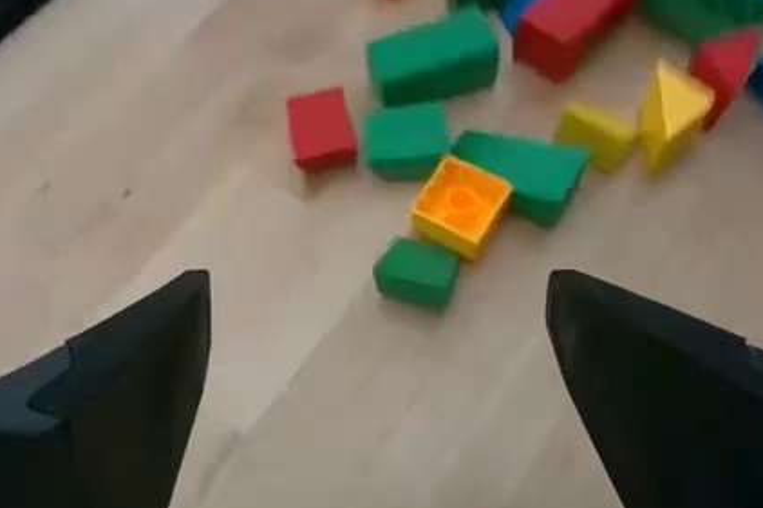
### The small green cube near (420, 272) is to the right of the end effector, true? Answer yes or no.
Yes

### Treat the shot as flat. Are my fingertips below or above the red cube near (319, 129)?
Below

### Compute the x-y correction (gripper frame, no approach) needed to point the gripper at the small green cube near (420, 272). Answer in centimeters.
Right by 3.1 cm; down by 5.5 cm

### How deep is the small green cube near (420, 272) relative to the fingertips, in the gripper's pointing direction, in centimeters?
12.1 cm

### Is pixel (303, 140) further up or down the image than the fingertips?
Up

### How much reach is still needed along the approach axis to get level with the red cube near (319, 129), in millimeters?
181 mm

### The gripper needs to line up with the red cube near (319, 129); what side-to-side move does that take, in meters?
Left by 0.011 m

